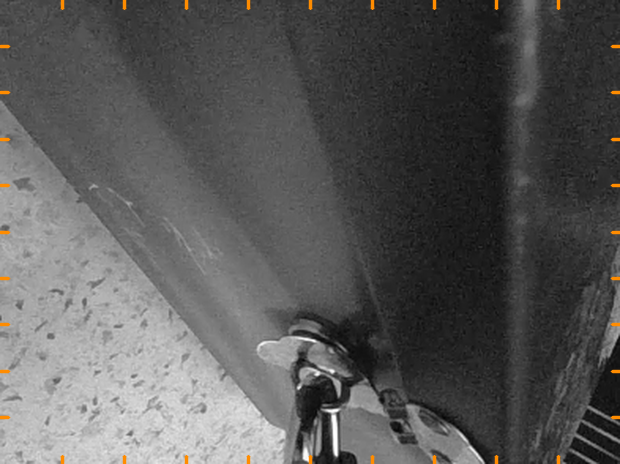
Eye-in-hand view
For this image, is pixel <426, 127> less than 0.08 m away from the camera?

Yep.

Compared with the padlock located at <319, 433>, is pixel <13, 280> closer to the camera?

Nope.

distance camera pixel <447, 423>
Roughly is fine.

0.08 m.

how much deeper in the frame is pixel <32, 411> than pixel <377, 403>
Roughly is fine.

0.03 m.

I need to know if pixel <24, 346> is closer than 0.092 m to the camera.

Nope.

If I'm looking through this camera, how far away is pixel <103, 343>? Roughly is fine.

0.14 m.

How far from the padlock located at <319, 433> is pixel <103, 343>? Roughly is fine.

0.07 m.

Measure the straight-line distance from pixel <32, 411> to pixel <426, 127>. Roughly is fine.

0.12 m.

